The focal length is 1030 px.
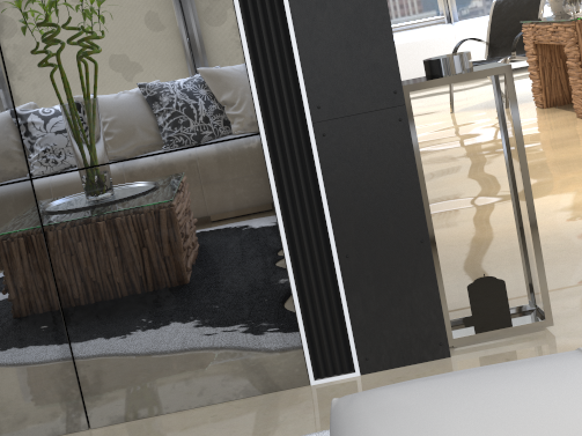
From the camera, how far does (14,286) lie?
317 centimetres

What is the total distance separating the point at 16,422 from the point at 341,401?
68.4 inches

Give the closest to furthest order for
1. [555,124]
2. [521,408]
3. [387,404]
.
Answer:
[521,408] → [387,404] → [555,124]

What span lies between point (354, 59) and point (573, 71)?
499 centimetres

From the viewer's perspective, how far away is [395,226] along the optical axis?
125 inches

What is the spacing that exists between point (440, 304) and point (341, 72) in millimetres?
792

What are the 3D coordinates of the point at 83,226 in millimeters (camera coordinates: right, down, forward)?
(-634, 24, 3142)

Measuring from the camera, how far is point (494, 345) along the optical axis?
330 centimetres

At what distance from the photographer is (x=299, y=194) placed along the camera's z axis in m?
3.17

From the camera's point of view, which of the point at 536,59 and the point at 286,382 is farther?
the point at 536,59

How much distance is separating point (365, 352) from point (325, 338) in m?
0.13

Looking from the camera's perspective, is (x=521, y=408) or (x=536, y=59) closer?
(x=521, y=408)

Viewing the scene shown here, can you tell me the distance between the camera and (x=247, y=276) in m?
3.19

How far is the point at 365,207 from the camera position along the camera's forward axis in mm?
3168

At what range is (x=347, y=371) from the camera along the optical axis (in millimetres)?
3266

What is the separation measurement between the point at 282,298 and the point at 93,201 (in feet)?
2.16

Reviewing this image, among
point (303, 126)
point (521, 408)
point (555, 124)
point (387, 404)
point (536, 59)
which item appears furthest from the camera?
point (536, 59)

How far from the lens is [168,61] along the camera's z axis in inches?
121

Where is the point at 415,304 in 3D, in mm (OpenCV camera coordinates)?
(391, 271, 3229)

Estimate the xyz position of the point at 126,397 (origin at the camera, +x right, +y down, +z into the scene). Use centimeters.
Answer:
(-52, 56, 324)

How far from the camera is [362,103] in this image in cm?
311

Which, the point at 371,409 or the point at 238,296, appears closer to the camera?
the point at 371,409

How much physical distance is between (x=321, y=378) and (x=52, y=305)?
2.85ft
